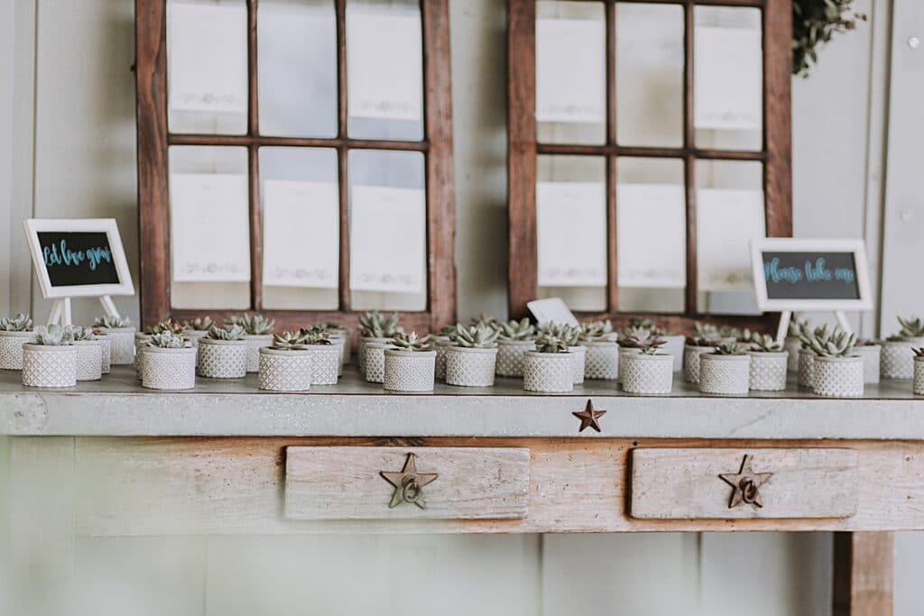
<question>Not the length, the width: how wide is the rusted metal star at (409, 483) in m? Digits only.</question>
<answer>0.07</answer>
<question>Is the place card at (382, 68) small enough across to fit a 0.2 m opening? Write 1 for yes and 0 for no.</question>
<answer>1</answer>
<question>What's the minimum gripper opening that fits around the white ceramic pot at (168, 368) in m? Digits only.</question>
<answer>0.06</answer>
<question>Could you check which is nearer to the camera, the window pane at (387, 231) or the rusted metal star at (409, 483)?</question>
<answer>rusted metal star</answer>
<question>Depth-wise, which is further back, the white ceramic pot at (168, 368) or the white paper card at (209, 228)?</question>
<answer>white paper card</answer>
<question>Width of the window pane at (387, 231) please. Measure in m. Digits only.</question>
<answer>0.12</answer>
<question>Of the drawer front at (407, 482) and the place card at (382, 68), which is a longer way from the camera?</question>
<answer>place card</answer>
